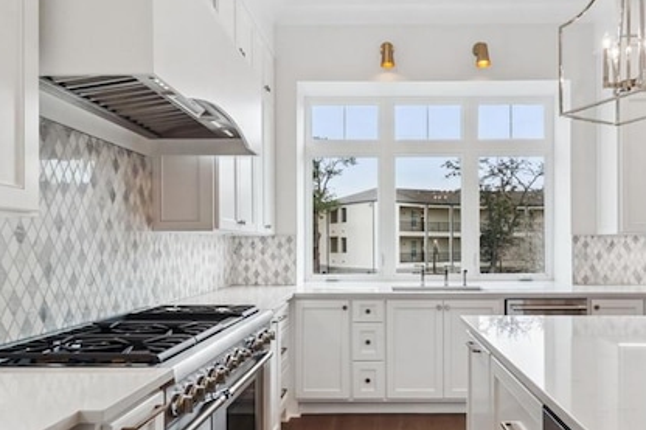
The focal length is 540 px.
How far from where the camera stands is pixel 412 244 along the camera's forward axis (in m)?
4.63

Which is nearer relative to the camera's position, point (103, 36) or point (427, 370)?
point (103, 36)

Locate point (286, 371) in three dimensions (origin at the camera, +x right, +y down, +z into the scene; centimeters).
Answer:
(-25, 108, 372)

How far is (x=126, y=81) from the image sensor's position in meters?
1.84

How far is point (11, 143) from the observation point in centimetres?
145

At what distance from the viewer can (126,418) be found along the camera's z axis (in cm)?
128

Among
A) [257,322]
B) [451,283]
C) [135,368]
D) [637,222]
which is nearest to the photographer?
[135,368]

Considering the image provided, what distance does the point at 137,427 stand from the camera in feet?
4.31

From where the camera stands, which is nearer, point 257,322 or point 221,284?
point 257,322

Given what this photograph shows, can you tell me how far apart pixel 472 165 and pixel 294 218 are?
5.26ft

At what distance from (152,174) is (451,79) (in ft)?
8.01

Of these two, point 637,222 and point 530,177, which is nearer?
point 637,222

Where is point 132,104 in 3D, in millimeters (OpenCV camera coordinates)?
(-715, -413, 2201)

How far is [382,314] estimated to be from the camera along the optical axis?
3.79 metres

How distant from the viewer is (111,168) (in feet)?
8.63

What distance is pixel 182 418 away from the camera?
66.1 inches

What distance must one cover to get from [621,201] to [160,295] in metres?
3.16

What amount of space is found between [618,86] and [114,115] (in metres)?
1.91

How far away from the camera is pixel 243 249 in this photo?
4.39 metres

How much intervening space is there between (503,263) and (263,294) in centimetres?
215

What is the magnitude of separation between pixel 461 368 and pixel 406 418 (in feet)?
1.74

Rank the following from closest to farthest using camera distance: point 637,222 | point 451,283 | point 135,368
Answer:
point 135,368 < point 637,222 < point 451,283

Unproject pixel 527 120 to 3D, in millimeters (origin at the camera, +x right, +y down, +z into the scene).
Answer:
(1758, -812, 4594)
